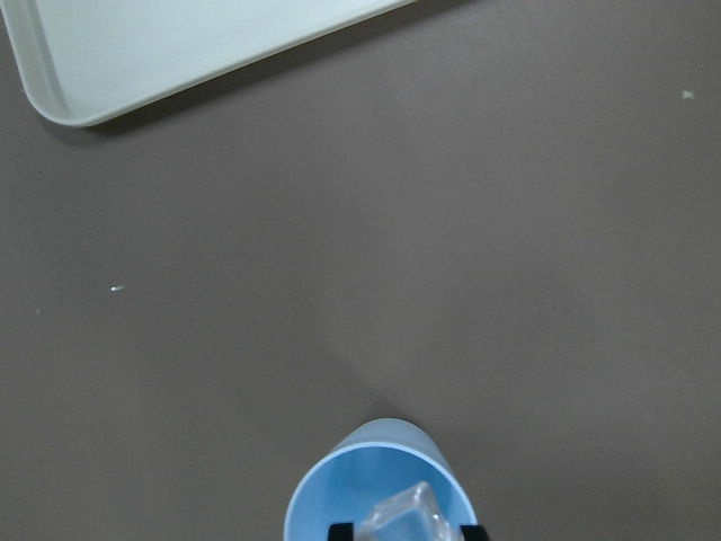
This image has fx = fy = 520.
> distance camera the surface at <592, 100>
(Unit: cm) Round it. Reply in plain English.
The surface at <592, 100> appears at a camera distance of 28 cm.
> distance camera the surface at <625, 487>
(Unit: cm) Round it. Reply in plain English.
The surface at <625, 487> appears at a camera distance of 27 cm.
> distance camera the surface at <163, 272>
(Unit: cm) Round it. Reply in plain English.
The surface at <163, 272> appears at a camera distance of 29 cm.
> distance camera the surface at <56, 316>
(Unit: cm) Round it. Reply in plain English.
The surface at <56, 316> appears at a camera distance of 30 cm.
> distance camera the surface at <668, 522>
(Unit: cm) Round it. Reply in plain English.
The surface at <668, 522> appears at a camera distance of 26 cm.
> distance camera the surface at <196, 491>
(Unit: cm) Round it. Reply in plain English.
The surface at <196, 491> appears at a camera distance of 29 cm.
> camera to the surface at <398, 339> distance pls
(Unit: cm) Round it. Reply in plain English.
Seen from the camera, the surface at <398, 339> lies at a depth of 28 cm.
> Can you estimate how far the surface at <592, 100> is from the surface at <625, 487>? (Unit: cm) Round it. Reply in plain English.
The surface at <592, 100> lies at a distance from the surface at <625, 487> of about 20 cm.
